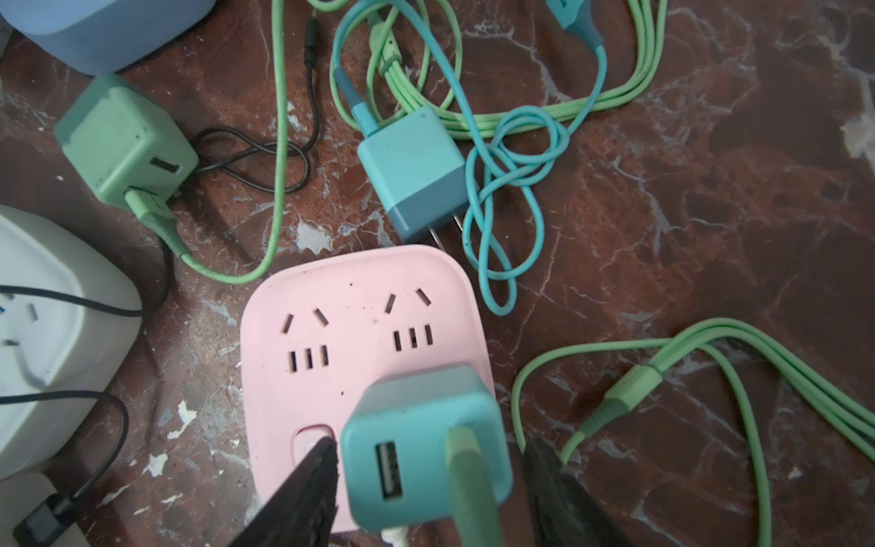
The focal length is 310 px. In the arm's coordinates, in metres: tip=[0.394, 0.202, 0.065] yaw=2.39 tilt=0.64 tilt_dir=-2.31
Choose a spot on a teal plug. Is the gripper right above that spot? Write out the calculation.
Teal plug: pixel (426, 450)
Going straight down, the gripper lands at: (422, 451)
Gap right in the image: about 0.002 m
Gap up in the image: about 0.007 m
Image right, in the arm's axes = (cos(yaw), sin(yaw)) = (cos(2.39), sin(2.39)) = (-0.731, 0.683)
Image up, in the arm's axes = (-sin(yaw), cos(yaw)) = (-0.683, -0.731)
Move = gap right * image right + gap up * image up = 0.002 * (-0.731, 0.683) + 0.007 * (-0.683, -0.731) = (-0.006, -0.004) m
New position = tip + move = (0.394, 0.202) + (-0.006, -0.004) = (0.388, 0.198) m
Length of the move = sqrt((-0.006)^2 + (-0.004)^2) = 0.007 m
Lined up (within 0.02 m)? 0.007 < 0.02, so yes
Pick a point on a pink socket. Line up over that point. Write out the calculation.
Pink socket: pixel (360, 322)
Going straight down, the gripper lands at: (422, 451)
Gap right in the image: about -0.024 m
Gap up in the image: about 0.038 m
Image right, in the arm's axes = (cos(yaw), sin(yaw)) = (cos(2.39), sin(2.39)) = (-0.731, 0.683)
Image up, in the arm's axes = (-sin(yaw), cos(yaw)) = (-0.683, -0.731)
Move = gap right * image right + gap up * image up = -0.024 * (-0.731, 0.683) + 0.038 * (-0.683, -0.731) = (-0.008, -0.044) m
New position = tip + move = (0.394, 0.202) + (-0.008, -0.044) = (0.386, 0.158) m
Length of the move = sqrt((-0.008)^2 + (-0.044)^2) = 0.045 m
Already lined up (within 0.02 m)? 0.045 >= 0.02, so no
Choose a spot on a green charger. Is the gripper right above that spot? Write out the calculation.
Green charger: pixel (123, 141)
Going straight down, the gripper lands at: (422, 451)
Gap right in the image: about -0.129 m
Gap up in the image: about 0.110 m
Image right, in the arm's axes = (cos(yaw), sin(yaw)) = (cos(2.39), sin(2.39)) = (-0.731, 0.683)
Image up, in the arm's axes = (-sin(yaw), cos(yaw)) = (-0.683, -0.731)
Move = gap right * image right + gap up * image up = -0.129 * (-0.731, 0.683) + 0.110 * (-0.683, -0.731) = (0.019, -0.169) m
New position = tip + move = (0.394, 0.202) + (0.019, -0.169) = (0.413, 0.033) m
Length of the move = sqrt(0.019^2 + (-0.169)^2) = 0.170 m
Lined up (within 0.02 m)? 0.170 >= 0.02, so no
